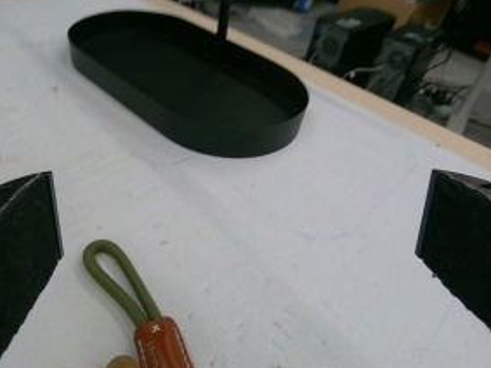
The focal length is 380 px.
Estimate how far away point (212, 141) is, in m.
0.31
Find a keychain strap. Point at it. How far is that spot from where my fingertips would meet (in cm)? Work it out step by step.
Where the fingertips would meet: at (227, 191), depth: about 11.2 cm
Keychain strap: at (143, 313), depth: about 20.3 cm
Forward = object depth - fingertip depth = 20.3 - 11.2 = 9.1 cm
Right of the fingertips: about -3.8 cm
Down from the fingertips: about 7.1 cm
Total distance = sqrt(forward^2 + right^2 + down^2) = sqrt(9.1^2 + (-3.8)^2 + 7.1^2) = 12.2 cm
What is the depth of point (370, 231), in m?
0.27
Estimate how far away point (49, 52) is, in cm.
43.9
